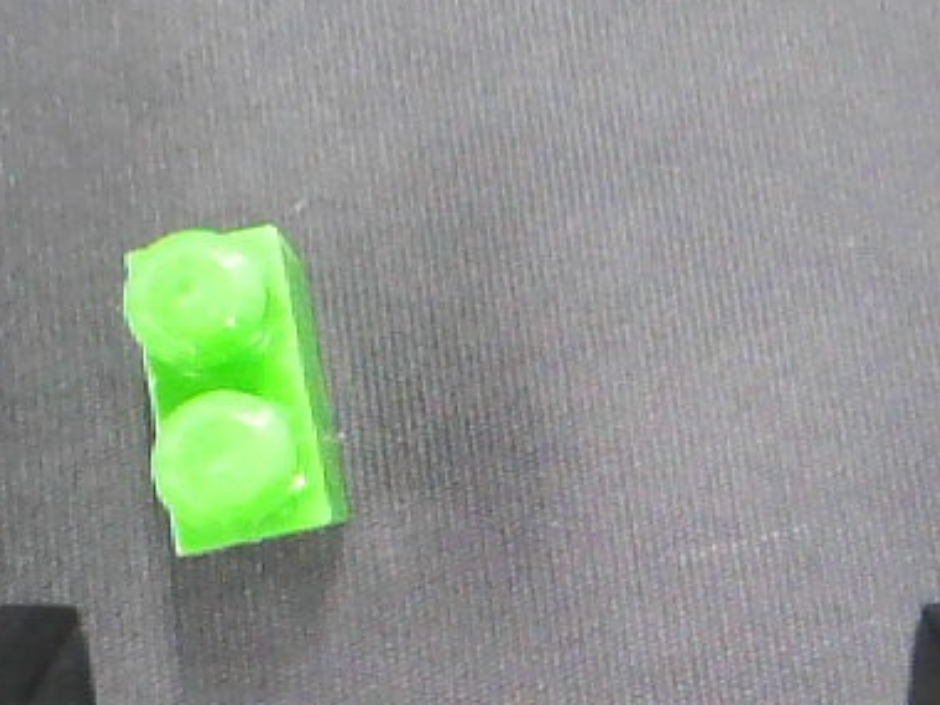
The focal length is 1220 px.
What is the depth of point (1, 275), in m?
0.280
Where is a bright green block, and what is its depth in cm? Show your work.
Pixel: (248, 466)
Endpoints: (200, 230), (261, 540)
Span in pixels = sqrt((261 - 200)**2 + (540 - 230)**2) = 316 px
Actual span ~ 6.1 cm
Depth = focal length * actual span / span in pixels = 1220 * 6.1 / 316 = 23.6 cm
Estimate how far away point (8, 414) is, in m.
0.276
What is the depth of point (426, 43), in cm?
29.3
